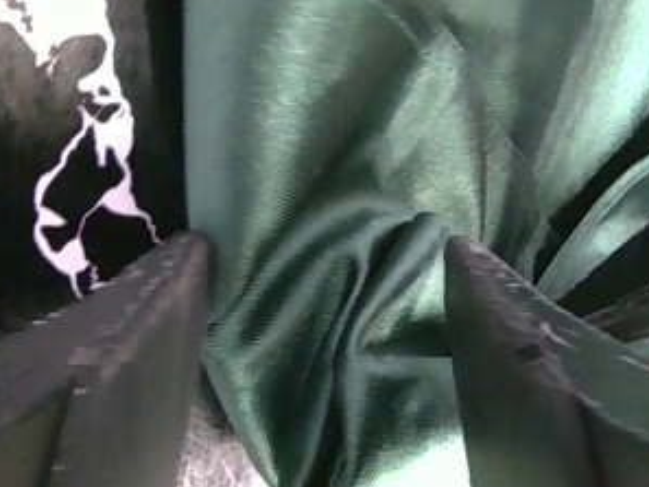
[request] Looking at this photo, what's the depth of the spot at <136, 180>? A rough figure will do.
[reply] 14 centimetres
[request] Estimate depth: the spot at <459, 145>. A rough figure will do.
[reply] 17 centimetres
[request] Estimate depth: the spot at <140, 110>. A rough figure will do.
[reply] 14 centimetres
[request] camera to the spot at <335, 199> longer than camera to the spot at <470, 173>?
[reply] No
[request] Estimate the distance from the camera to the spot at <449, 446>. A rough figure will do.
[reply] 16 centimetres
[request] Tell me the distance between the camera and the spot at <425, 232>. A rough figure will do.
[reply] 17 centimetres
